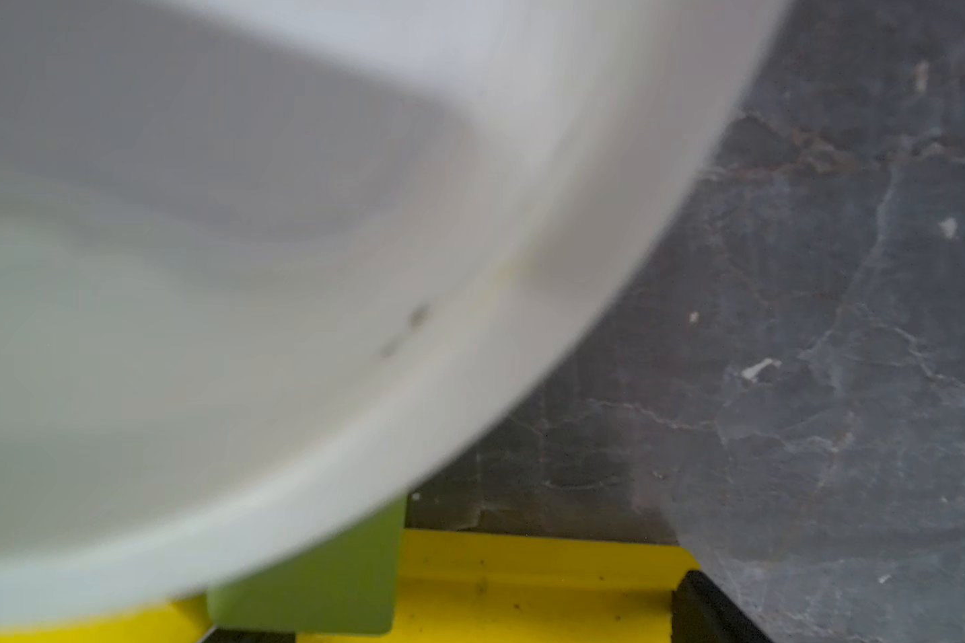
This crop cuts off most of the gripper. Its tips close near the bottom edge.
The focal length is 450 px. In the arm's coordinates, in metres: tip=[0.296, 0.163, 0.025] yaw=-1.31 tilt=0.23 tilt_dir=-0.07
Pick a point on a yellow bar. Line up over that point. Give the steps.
Yellow bar: pixel (517, 615)
Going straight down, the gripper lands at: (479, 615)
Gap right in the picture ≈ 0.007 m
Gap up in the picture ≈ 0.000 m
Picture right, in the arm's axes = (cos(yaw), sin(yaw)) = (cos(-1.31), sin(-1.31)) = (0.258, -0.966)
Picture up, in the arm's axes = (-sin(yaw), cos(yaw)) = (0.966, 0.258)
Move = gap right · picture right + gap up · picture up = 0.007 · (0.258, -0.966) + 0.000 · (0.966, 0.258) = (0.002, -0.007) m
Target = tip + move = (0.296, 0.163) + (0.002, -0.007) = (0.298, 0.156) m
Distance to move = √(0.002² + (-0.007)²) = 0.007 m
Already lined up (within 0.02 m)? 0.007 < 0.02, so yes
